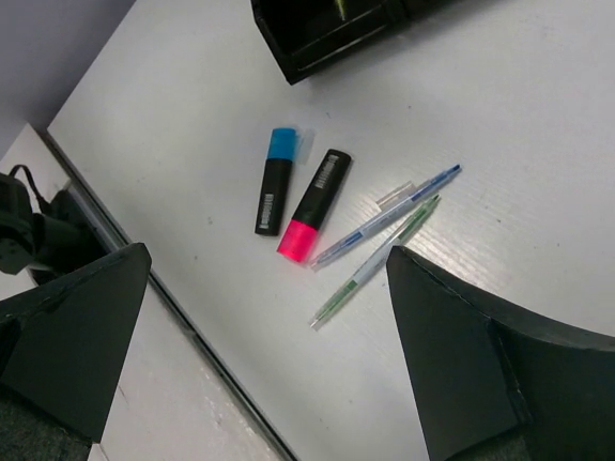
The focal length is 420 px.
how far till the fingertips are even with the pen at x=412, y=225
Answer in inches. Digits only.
4.6
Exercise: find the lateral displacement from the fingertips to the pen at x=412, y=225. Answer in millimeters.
107 right
